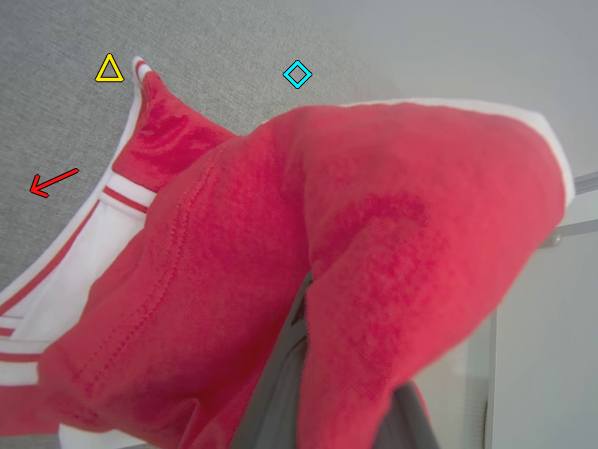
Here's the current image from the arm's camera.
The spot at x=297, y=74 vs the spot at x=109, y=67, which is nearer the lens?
The spot at x=109, y=67 is nearer the lens.
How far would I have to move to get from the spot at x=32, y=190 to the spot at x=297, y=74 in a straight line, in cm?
Roughly 17.7 cm.
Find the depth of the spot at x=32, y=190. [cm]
The depth is 14.7 cm.
